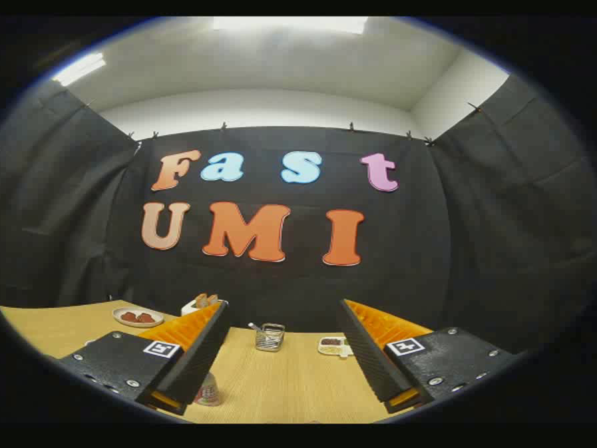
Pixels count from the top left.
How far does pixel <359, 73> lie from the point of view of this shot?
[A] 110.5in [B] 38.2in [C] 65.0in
C
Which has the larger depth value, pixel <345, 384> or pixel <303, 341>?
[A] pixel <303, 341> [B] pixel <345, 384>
A
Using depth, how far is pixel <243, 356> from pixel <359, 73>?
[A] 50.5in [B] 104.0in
B
